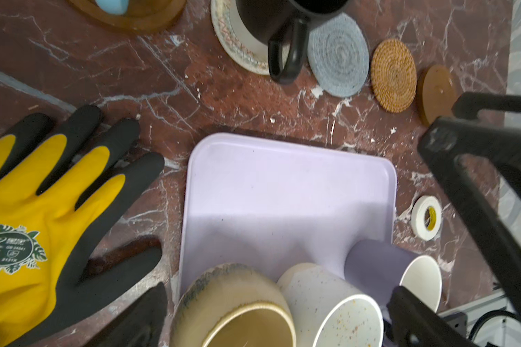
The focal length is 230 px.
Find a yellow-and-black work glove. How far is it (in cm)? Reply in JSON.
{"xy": [18, 212], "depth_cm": 16.1}
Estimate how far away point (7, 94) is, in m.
0.176
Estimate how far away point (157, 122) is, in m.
0.222
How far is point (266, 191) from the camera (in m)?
0.274
